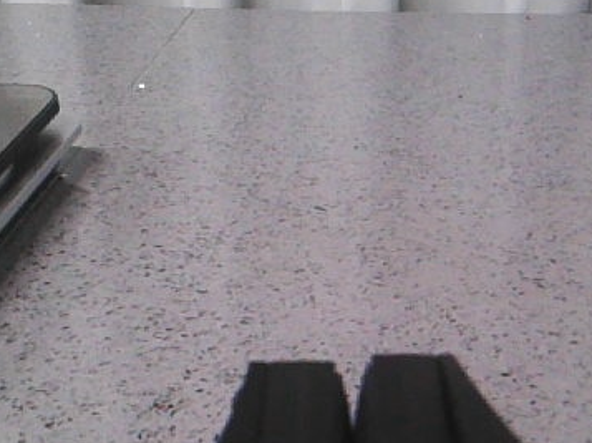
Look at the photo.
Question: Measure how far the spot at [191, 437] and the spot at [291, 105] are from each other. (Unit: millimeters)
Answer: 275mm

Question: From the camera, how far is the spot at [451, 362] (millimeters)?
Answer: 107mm

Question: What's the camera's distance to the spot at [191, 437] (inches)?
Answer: 9.3in

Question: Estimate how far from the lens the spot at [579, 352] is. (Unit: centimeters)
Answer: 26.7cm

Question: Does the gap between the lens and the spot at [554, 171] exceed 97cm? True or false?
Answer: false

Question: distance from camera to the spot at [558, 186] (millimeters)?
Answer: 378mm

